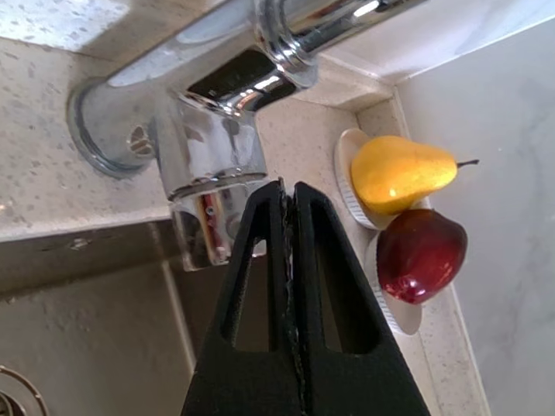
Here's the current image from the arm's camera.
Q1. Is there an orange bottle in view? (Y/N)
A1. N.

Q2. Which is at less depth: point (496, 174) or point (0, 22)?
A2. Point (0, 22).

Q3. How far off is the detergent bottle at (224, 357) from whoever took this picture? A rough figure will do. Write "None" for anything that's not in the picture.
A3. None

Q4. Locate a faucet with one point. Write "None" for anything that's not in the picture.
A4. (210, 104)

